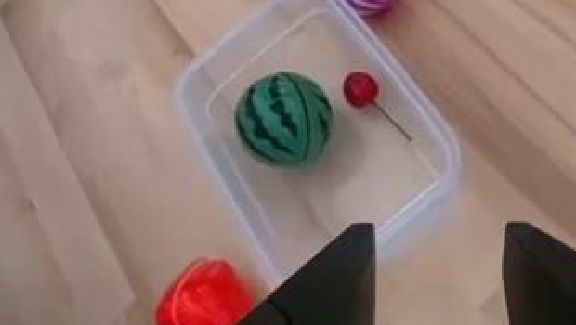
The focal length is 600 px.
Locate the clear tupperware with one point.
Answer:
(220,78)

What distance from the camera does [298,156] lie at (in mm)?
382

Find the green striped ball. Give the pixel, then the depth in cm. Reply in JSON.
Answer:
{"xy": [283, 116], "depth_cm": 37.3}

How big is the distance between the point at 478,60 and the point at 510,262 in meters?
0.311

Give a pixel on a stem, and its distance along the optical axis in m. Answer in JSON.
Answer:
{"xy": [357, 90], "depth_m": 0.401}

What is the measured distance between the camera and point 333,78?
1.416 feet

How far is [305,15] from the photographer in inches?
15.05

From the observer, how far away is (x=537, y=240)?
92mm

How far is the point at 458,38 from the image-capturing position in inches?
15.60

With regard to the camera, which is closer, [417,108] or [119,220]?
[417,108]

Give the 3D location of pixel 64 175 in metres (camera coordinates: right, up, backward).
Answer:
(-0.177, -0.010, -0.527)

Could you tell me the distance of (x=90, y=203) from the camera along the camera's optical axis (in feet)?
1.649

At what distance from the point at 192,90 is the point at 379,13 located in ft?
0.480

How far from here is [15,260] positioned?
0.520m

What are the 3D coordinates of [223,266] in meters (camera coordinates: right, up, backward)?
(-0.038, -0.065, -0.395)

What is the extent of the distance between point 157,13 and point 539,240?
494mm

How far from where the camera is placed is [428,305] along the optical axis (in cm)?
35.0

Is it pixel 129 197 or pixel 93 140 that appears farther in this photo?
pixel 93 140

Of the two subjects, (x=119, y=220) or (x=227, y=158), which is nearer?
(x=227, y=158)

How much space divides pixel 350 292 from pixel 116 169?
0.448 m
